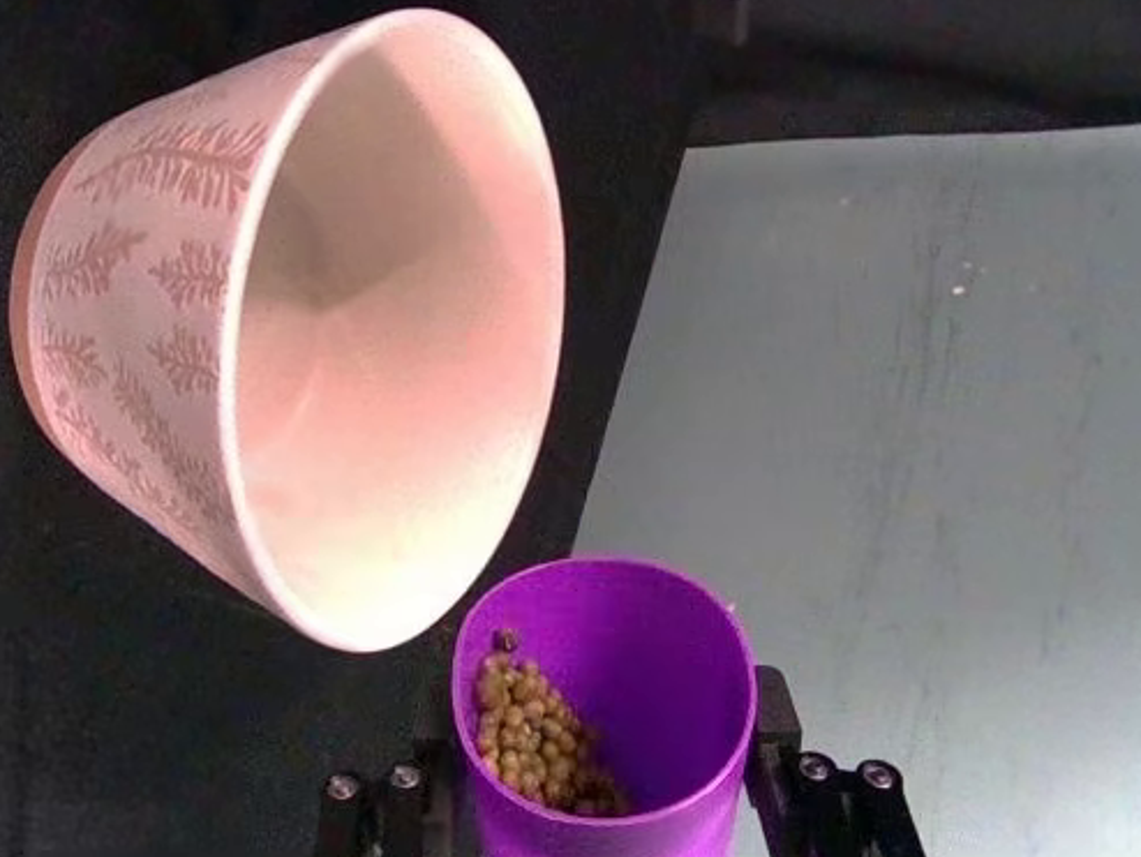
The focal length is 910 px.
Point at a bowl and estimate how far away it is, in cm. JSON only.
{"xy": [548, 280], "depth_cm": 25.1}
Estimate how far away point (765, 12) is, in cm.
83.4
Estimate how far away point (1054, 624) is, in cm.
66.8
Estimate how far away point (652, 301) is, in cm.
89.3
